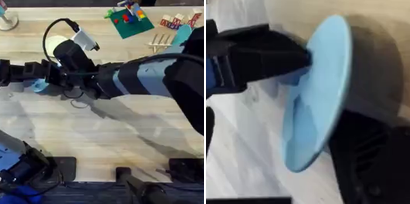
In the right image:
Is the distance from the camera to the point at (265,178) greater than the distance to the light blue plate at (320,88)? yes
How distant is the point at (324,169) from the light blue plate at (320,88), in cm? Between the light blue plate at (320,88) and the point at (324,169), the distance is 8.6 centimetres.
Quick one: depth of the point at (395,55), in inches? Relative to the camera, the point at (395,55) sits at a depth of 7.4 inches.
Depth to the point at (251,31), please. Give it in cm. Seen from the camera, the point at (251,31) lies at a depth of 26.3 centimetres.
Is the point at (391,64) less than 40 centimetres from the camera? yes
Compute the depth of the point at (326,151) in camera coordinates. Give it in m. From where the picture was taken, the point at (326,151) is about 0.245 metres away.
